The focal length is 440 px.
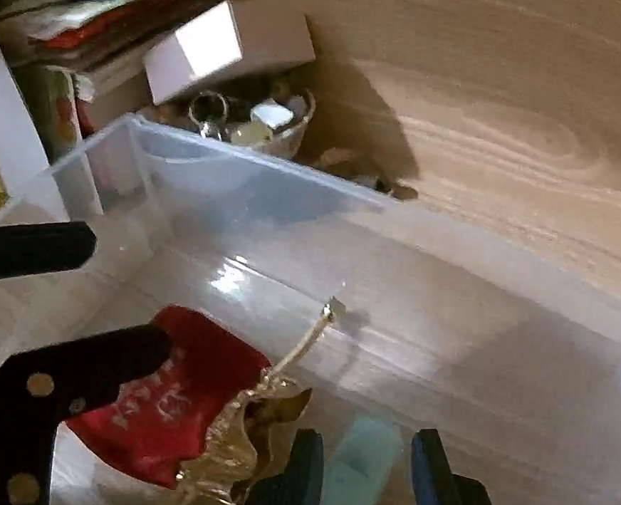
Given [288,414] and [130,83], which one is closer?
[288,414]

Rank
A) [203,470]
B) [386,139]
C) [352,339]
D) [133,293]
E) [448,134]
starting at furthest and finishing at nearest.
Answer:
1. [386,139]
2. [448,134]
3. [133,293]
4. [352,339]
5. [203,470]

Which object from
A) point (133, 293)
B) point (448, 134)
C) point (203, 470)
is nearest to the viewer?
point (203, 470)

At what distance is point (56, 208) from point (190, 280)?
8.1cm

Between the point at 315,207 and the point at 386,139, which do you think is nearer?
the point at 315,207

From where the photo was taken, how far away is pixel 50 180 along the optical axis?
0.18 m

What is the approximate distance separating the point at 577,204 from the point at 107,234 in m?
0.27

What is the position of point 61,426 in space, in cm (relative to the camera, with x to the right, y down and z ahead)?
(-11.9, 7.4, 17.0)

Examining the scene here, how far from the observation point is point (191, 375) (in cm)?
17.2

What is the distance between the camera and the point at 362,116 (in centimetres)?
27.0

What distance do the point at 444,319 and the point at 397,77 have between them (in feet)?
0.49

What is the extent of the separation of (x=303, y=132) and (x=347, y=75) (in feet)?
0.17

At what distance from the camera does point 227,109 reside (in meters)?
0.23

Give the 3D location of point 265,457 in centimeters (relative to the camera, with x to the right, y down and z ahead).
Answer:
(-1.7, 7.1, 14.2)

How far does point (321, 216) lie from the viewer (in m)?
0.17

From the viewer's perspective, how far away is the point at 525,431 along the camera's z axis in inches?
6.20

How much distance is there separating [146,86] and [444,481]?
0.26 m

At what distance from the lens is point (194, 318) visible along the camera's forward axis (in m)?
0.19

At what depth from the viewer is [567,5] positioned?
0.540 ft

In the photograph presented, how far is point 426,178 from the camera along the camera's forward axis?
0.27 meters

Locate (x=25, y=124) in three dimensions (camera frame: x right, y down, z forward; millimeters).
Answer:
(-170, -84, 215)

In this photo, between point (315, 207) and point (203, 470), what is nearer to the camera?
point (203, 470)

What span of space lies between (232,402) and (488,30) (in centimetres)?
21.6
